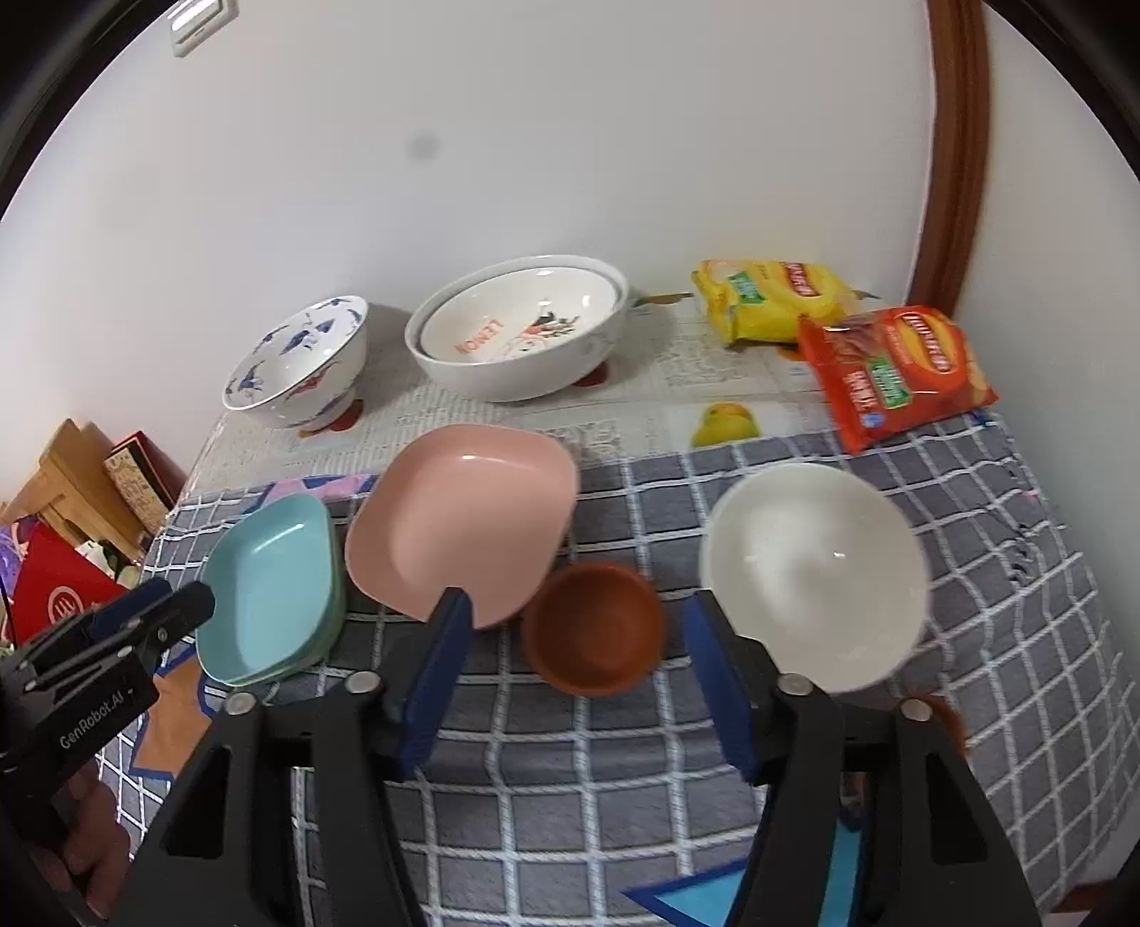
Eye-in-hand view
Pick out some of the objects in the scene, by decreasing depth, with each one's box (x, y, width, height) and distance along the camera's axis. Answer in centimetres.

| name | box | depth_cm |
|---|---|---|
| white bowl with print | [223, 296, 145, 134] | 43.1 |
| white round plate | [420, 267, 198, 96] | 42.6 |
| white bowl with print | [405, 255, 225, 147] | 42.2 |
| yellow snack bag | [692, 260, 164, 84] | 34.5 |
| large white bowl | [405, 255, 225, 146] | 31.1 |
| pink square plate | [346, 424, 233, 205] | 29.1 |
| teal plate | [197, 493, 147, 192] | 27.0 |
| red snack bag | [799, 307, 199, 146] | 26.7 |
| brown bowl | [522, 560, 143, 137] | 23.0 |
| white round plate | [700, 462, 229, 231] | 21.8 |

